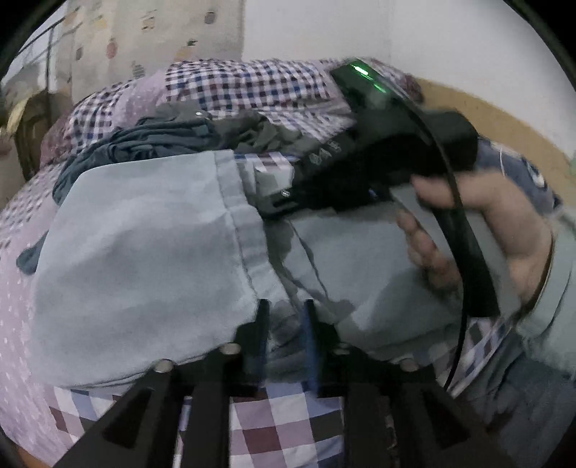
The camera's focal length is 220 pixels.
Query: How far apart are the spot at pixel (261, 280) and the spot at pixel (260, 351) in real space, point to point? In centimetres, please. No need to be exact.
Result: 7
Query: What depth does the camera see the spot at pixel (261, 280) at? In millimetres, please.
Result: 151
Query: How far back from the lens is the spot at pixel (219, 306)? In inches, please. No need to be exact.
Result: 5
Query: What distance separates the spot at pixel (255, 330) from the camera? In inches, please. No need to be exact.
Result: 4
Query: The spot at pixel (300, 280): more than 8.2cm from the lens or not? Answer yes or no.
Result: Yes
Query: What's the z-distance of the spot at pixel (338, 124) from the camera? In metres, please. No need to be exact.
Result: 0.73
